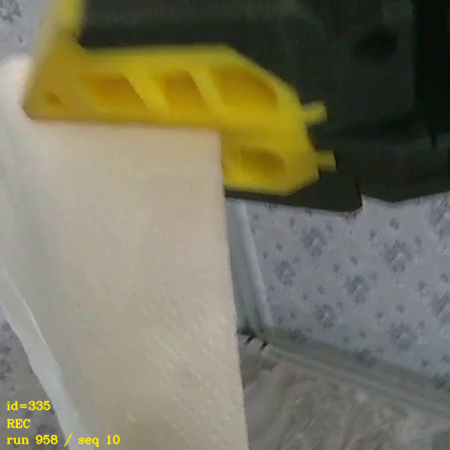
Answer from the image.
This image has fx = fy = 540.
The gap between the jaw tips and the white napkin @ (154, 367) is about 0.02 m.
